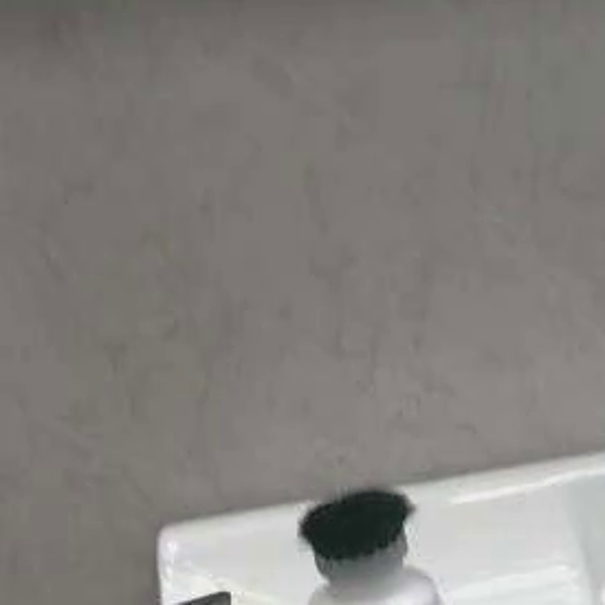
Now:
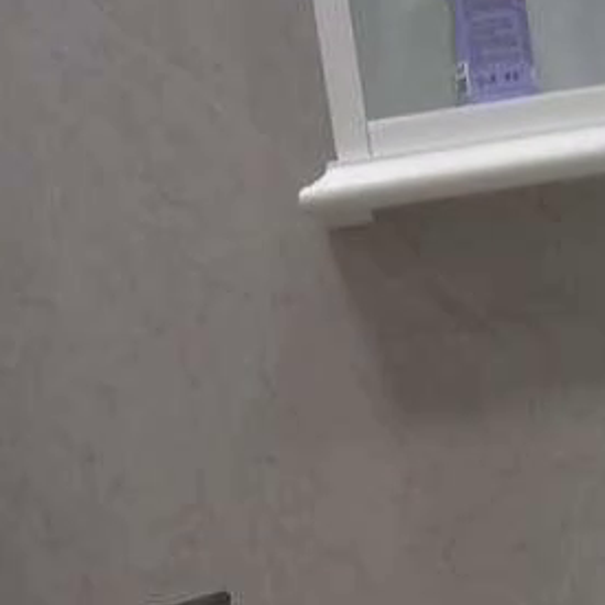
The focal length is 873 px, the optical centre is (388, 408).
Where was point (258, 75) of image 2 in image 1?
out of view
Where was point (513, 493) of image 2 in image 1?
[129, 161]
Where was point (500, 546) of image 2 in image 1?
[115, 238]
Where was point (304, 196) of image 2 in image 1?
out of view
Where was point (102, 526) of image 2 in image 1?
out of view
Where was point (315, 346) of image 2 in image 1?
out of view
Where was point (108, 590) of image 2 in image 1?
out of view
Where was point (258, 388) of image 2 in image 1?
out of view
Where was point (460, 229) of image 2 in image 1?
out of view
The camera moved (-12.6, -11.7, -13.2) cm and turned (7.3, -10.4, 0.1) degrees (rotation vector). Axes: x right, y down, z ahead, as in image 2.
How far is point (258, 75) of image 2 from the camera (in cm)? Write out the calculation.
In image 1: out of view, so can't triangulate
Depth ≈ 53.5 cm
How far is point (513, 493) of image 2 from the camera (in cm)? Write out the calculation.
In image 1: (129, 161)
Lens distortion: small
With the camera's turn undone = (129, 161) rotated by (-7.3, 10.4, -0.1) degrees = (299, 285)
Parallax in x = 299 − 513 = -214 px
Pixels from centre = 299 − 388 = -89 px
Depth = (focal length × move right − pixels from centre × move ahead) ÷ parallax = (873 × (-12.6) − (-89) × (-13.2)) ÷ (-214) = (-10999.8 − 1174.8) ÷ (-214) = -12174.6 ÷ (-214) = 56.9 cm
